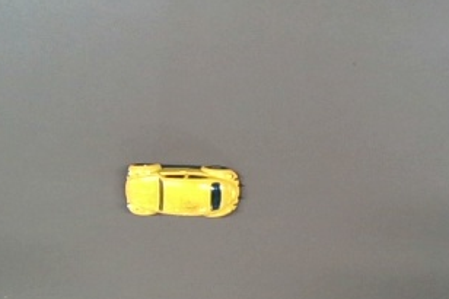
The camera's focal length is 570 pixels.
the yellow beetle car - width: 4.5 cm
the yellow beetle car distance from viewpoint: 51.4 cm
the yellow beetle car long side: 10.5 cm
